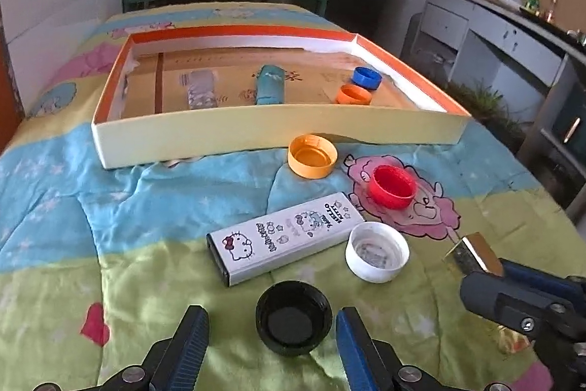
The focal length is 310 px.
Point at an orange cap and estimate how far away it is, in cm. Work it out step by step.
Location: (312, 155)
Edges: (287, 156), (337, 156)
Span in pixels = 337 - 287 = 50 px
True span ≈ 3.1 cm
Depth = focal length · true span / span in pixels = 310 · 3.1 / 50 = 19.2 cm
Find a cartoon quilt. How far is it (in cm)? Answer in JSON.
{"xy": [81, 263], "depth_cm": 13.0}
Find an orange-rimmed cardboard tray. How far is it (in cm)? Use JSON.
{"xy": [143, 121], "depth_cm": 15.8}
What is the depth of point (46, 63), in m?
0.269
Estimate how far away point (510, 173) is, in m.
0.240
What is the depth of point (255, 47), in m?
0.341
